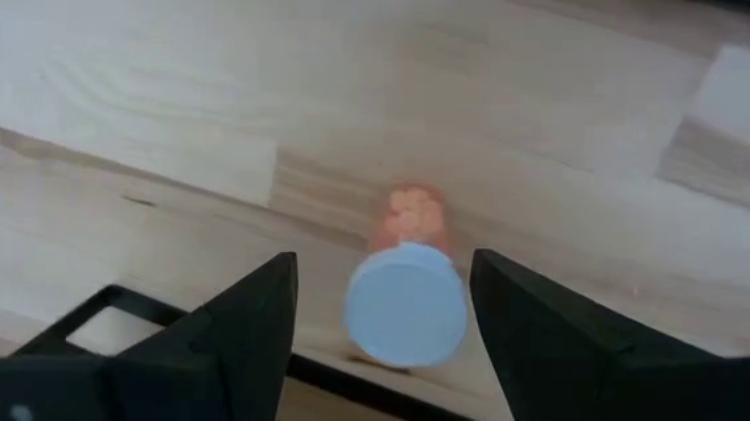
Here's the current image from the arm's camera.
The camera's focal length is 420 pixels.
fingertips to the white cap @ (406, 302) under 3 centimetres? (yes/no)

Yes

